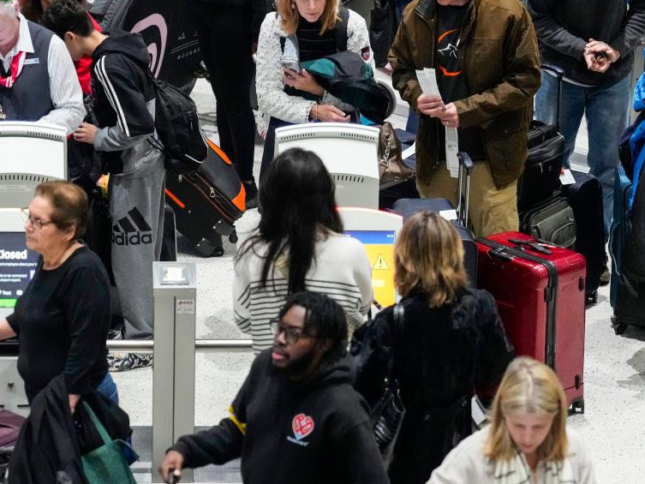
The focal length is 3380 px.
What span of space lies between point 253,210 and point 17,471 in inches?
376

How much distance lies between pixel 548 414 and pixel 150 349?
14.4ft

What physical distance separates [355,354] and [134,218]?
464 cm

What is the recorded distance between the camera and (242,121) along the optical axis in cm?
1938

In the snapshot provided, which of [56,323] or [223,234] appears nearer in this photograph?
[56,323]

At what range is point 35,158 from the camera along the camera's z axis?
13662mm

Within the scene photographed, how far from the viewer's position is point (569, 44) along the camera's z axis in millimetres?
17063

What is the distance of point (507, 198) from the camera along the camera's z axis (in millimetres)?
15537

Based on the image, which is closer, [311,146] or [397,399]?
[397,399]

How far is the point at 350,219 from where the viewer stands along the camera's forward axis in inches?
518

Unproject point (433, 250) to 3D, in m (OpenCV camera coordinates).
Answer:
(0.34, 0.03, 10.34)

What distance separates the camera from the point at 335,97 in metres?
15.0

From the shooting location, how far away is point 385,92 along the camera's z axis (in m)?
15.0

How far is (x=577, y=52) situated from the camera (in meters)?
17.1

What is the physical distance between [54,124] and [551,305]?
2226mm

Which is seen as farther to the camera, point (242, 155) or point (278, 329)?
point (242, 155)

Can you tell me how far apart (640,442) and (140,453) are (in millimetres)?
2237

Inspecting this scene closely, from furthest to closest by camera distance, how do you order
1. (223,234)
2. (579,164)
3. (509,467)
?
1. (579,164)
2. (223,234)
3. (509,467)

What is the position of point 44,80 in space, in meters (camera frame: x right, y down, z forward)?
(-1.18, -0.69, 14.41)

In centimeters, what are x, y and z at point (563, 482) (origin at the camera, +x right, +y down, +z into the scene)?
(64, 64, 896)

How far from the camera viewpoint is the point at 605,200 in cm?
1820

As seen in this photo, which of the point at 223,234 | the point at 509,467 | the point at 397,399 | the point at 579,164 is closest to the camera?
the point at 509,467

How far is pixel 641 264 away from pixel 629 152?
21.9 inches
